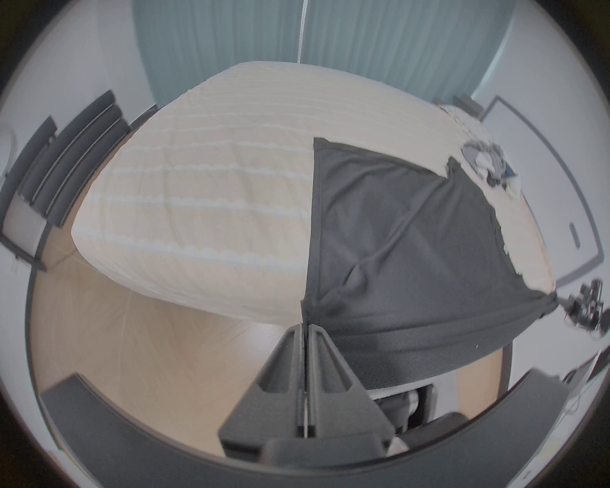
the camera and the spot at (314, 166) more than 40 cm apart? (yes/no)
no
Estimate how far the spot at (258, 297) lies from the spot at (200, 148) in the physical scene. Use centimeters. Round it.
31 cm
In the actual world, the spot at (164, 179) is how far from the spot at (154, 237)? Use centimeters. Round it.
12 cm
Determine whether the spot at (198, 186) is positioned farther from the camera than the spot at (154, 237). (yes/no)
yes
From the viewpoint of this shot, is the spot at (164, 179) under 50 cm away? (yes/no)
yes
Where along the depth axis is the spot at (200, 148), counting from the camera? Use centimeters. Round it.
28 cm
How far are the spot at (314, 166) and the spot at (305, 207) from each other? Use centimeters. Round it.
10 cm
